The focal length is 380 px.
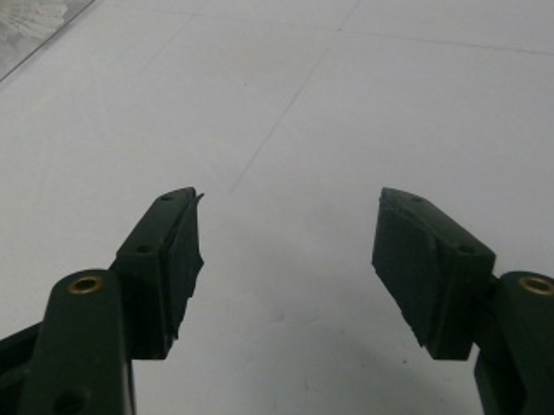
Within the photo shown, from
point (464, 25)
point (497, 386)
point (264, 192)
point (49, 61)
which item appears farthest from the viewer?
point (49, 61)

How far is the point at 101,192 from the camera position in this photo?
8.04 inches

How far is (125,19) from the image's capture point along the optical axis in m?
0.308

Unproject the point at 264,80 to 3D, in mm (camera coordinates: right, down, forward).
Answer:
(-8, -78, 230)

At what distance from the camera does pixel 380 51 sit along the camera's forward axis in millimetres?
226

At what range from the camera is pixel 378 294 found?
147 millimetres

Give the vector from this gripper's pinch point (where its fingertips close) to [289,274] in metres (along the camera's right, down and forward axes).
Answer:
(0.002, 0.021, 0.046)

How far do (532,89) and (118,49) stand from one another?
0.892 feet

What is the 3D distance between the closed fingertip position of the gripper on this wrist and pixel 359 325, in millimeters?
55

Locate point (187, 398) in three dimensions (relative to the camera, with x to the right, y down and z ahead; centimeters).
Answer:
(-3.3, 7.1, 13.8)

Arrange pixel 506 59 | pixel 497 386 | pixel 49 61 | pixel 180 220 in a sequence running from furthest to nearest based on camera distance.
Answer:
pixel 49 61
pixel 506 59
pixel 180 220
pixel 497 386

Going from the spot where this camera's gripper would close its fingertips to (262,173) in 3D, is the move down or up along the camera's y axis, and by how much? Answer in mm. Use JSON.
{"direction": "up", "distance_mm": 24}

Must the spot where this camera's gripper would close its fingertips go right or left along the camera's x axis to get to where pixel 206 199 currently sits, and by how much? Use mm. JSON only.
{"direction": "left", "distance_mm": 38}

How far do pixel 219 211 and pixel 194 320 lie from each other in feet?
0.175

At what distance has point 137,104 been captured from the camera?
0.791 feet

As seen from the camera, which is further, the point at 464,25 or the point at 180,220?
the point at 464,25

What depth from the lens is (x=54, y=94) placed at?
26.7 centimetres

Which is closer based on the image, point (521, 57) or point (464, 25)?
point (521, 57)

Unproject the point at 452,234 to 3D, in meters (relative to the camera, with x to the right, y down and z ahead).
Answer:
(0.036, 0.006, 0.080)

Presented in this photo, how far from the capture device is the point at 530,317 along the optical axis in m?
0.063

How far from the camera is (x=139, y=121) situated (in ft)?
0.756

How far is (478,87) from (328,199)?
0.100 m

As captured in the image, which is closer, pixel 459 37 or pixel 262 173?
pixel 262 173

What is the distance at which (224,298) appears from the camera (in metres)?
0.157

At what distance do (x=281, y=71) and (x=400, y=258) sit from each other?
0.566 feet

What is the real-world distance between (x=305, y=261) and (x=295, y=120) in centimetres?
8.5

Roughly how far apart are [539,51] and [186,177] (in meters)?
0.197
